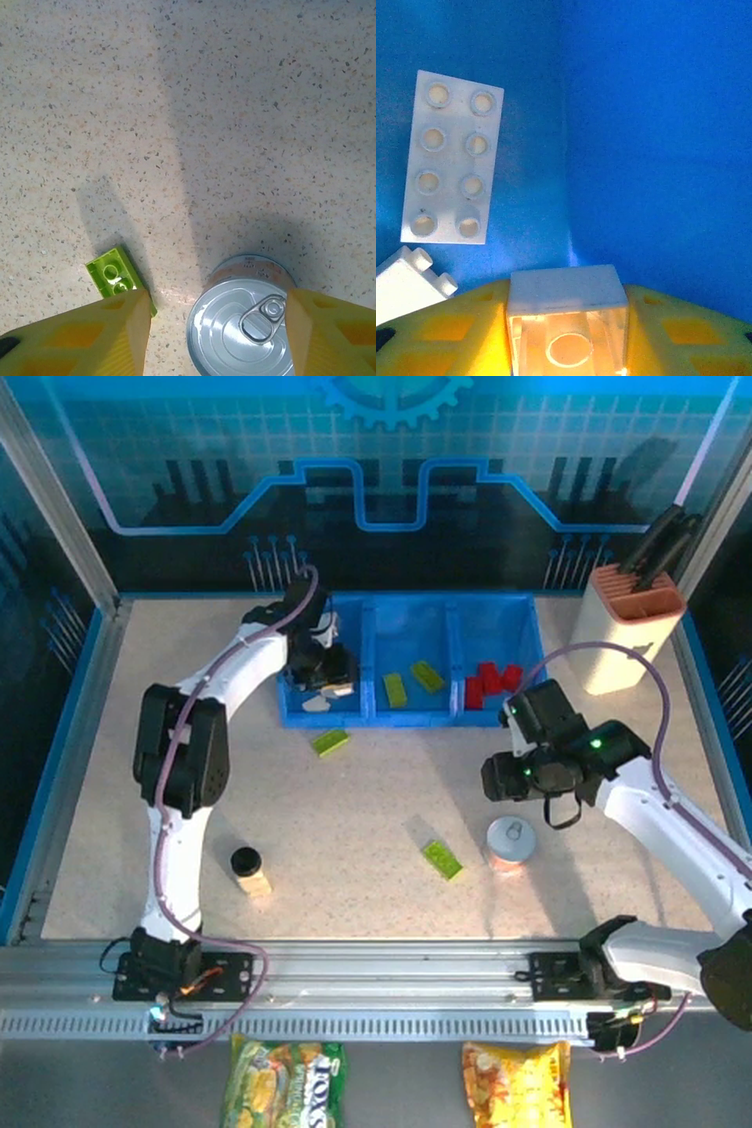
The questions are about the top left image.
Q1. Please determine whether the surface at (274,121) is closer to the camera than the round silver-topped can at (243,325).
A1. no

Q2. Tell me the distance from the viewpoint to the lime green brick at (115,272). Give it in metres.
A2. I'd say 0.255 metres.

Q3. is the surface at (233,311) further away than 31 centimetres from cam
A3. no

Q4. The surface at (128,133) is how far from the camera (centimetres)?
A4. It's 25.7 centimetres away.

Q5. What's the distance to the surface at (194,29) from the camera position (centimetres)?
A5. 24.2 centimetres or so.

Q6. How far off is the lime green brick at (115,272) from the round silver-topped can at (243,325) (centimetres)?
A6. It comes to 11.9 centimetres.

